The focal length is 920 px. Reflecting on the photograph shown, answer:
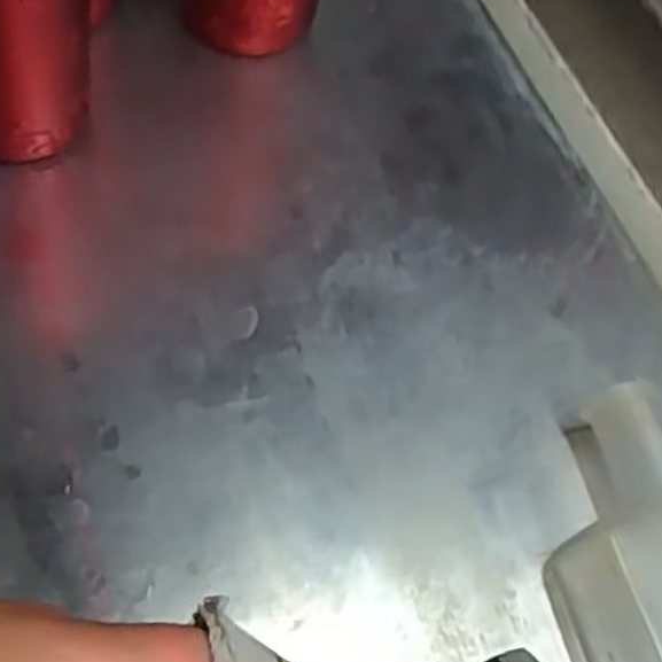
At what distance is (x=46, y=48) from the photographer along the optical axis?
0.395 metres

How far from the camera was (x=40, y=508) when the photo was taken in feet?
1.180

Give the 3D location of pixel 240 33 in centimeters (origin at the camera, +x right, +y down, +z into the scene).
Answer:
(-5.0, -16.0, 49.1)

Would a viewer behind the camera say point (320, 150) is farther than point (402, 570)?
Yes

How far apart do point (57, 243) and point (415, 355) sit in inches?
7.00

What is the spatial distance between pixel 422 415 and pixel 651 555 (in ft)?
0.357

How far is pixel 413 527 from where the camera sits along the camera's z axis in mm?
394

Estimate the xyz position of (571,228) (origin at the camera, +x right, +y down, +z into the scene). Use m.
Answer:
(0.118, -0.051, 0.490)

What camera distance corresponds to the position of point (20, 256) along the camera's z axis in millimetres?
421

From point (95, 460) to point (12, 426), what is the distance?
0.039 metres

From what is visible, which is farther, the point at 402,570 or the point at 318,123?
the point at 318,123

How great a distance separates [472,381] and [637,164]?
0.195m

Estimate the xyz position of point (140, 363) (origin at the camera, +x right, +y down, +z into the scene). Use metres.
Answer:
(-0.086, 0.015, 0.402)

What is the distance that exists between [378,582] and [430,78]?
284mm

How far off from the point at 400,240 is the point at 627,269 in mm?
117

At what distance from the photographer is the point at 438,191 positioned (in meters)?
0.483

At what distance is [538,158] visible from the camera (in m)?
0.513

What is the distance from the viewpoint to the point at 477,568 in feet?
1.287

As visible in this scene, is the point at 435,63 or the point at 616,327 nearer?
the point at 616,327

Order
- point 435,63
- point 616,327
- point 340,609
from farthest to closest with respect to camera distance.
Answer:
point 435,63, point 616,327, point 340,609

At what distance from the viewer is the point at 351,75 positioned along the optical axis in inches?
20.08

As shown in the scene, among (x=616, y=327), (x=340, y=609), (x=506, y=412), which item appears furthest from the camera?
(x=616, y=327)

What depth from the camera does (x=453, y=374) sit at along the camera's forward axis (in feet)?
1.422
